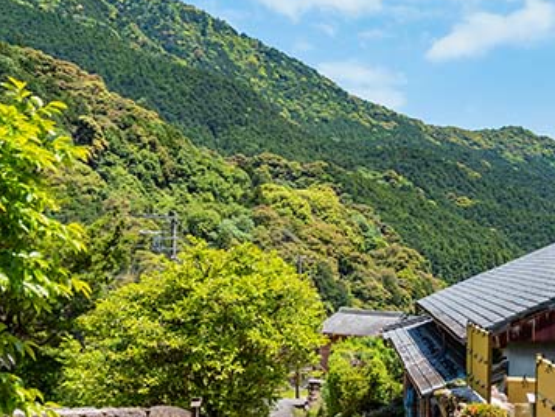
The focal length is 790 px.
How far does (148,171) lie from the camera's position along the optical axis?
237ft

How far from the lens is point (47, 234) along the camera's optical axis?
231 inches

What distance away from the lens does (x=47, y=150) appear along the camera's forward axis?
5847mm

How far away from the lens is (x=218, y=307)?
13.9 metres

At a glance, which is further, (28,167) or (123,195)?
(123,195)

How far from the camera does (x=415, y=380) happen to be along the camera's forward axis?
15.7 m

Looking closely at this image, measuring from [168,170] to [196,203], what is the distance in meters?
6.20

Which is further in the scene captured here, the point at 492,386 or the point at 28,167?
the point at 492,386

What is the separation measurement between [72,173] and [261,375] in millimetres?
48934

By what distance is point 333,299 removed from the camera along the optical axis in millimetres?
64336

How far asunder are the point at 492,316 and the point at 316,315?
11.4 feet

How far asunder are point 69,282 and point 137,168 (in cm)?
6656

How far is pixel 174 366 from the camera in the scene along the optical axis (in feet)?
45.6

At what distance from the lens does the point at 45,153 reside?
5.67 metres

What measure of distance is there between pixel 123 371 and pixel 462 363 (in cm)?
752

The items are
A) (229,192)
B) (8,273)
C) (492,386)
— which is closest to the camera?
(8,273)

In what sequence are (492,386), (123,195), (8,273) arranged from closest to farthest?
(8,273)
(492,386)
(123,195)

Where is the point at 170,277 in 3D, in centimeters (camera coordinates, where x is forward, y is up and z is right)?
(1487, -130, -200)

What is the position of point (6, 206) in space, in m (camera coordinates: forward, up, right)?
(5.56, 0.01, -1.87)

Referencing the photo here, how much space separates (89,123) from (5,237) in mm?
67163

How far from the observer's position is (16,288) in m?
5.34

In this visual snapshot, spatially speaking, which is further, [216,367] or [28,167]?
[216,367]

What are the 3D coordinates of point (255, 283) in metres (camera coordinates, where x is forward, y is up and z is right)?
(14.56, -1.39, -0.40)
